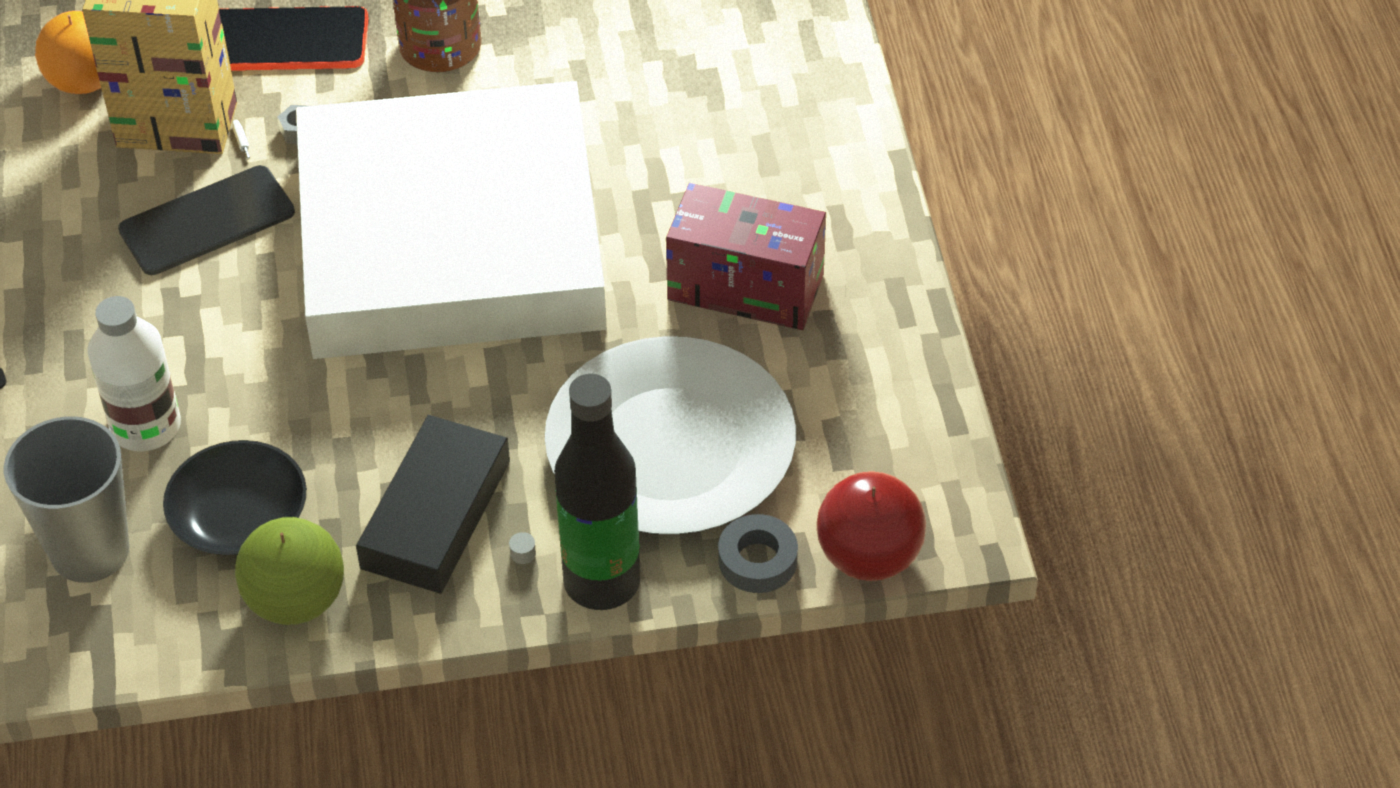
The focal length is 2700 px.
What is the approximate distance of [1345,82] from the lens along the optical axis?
3.312 m

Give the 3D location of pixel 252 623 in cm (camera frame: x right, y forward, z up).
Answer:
(-34.2, 206.7, -17.6)

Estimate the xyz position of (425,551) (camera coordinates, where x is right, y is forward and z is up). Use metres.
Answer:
(-0.210, 2.068, -0.121)

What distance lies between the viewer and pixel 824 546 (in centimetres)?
205.9

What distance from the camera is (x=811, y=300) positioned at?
2253mm

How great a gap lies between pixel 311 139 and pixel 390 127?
0.068 metres

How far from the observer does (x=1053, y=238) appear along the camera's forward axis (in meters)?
3.153

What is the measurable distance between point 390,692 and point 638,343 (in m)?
0.702

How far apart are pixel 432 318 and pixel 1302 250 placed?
1310 mm

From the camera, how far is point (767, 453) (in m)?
2.151

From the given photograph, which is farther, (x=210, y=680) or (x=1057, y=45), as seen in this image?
(x=1057, y=45)

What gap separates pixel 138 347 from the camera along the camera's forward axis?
2095mm

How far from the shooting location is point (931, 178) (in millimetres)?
3215

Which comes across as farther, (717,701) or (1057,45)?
(1057,45)

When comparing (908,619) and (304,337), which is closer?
(304,337)

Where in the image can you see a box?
(433, 504)

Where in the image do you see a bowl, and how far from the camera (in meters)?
(232, 494), 2.140 meters

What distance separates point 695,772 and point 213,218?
77.3 centimetres

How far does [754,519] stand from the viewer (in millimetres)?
2102
